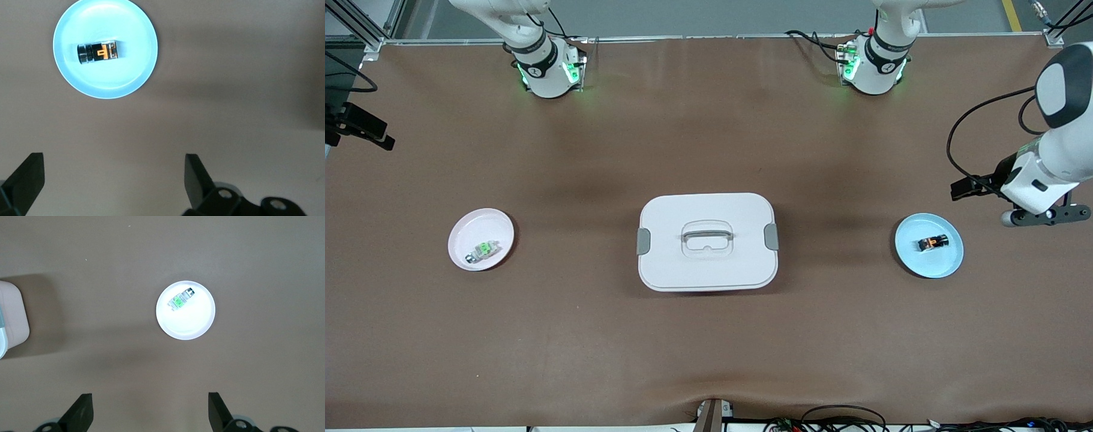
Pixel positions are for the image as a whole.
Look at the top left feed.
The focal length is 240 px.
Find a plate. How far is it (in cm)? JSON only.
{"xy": [110, 84], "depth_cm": 45.5}
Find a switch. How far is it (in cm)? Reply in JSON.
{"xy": [98, 52], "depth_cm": 40.3}
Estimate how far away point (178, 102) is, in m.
0.461
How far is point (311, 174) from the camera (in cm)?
48.6
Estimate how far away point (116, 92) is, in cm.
45.0
